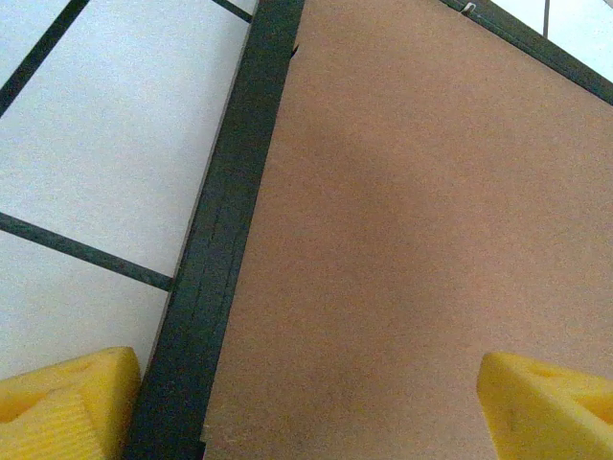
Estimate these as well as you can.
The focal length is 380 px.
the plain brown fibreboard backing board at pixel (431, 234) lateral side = right
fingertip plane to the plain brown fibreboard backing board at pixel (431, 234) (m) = 0.072
